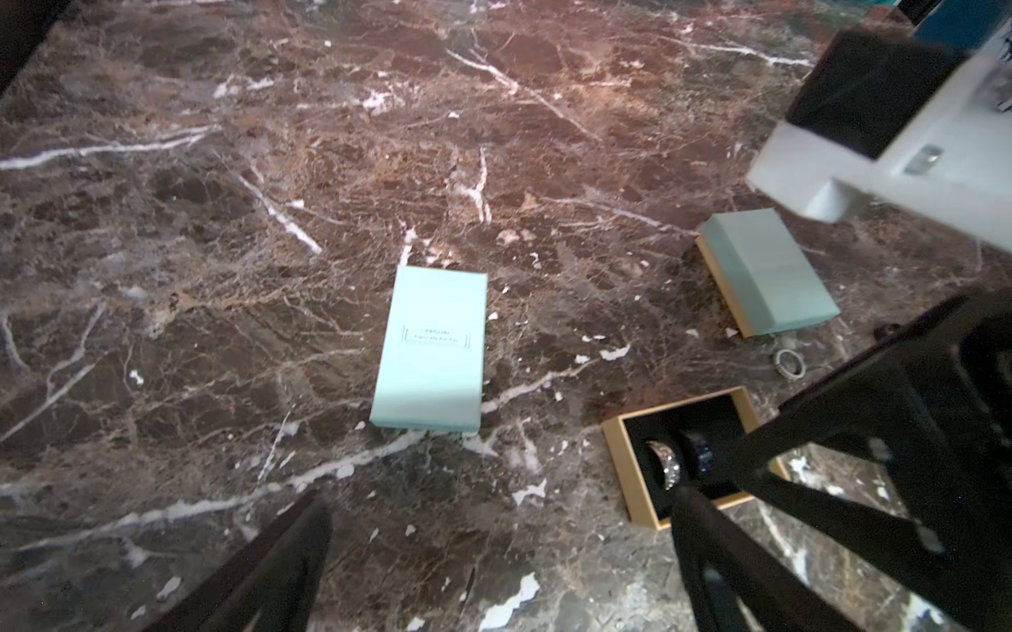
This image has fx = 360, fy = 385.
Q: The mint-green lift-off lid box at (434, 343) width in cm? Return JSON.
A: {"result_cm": 5.0}
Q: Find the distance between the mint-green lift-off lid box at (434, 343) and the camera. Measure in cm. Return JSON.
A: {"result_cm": 18.2}
